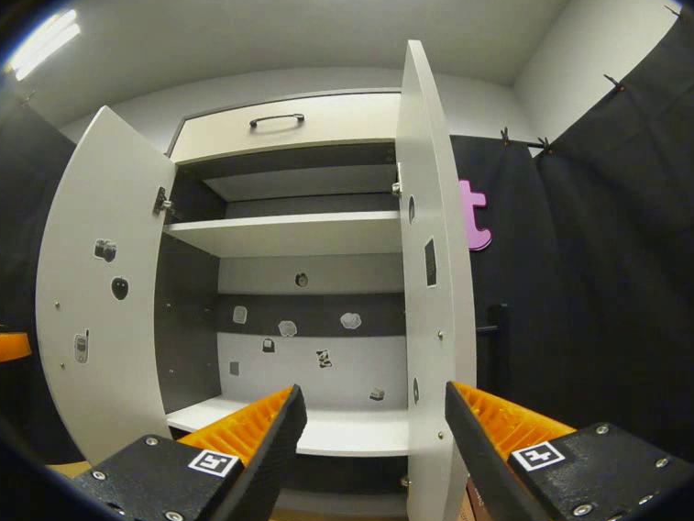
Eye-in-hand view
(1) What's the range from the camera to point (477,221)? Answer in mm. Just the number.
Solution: 827
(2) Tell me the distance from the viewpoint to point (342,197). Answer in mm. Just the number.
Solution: 700
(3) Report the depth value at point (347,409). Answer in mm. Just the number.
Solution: 590
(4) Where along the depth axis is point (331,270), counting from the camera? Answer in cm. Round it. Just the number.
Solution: 69
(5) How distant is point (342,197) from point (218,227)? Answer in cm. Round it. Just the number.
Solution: 33
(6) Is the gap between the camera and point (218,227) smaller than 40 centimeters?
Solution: No
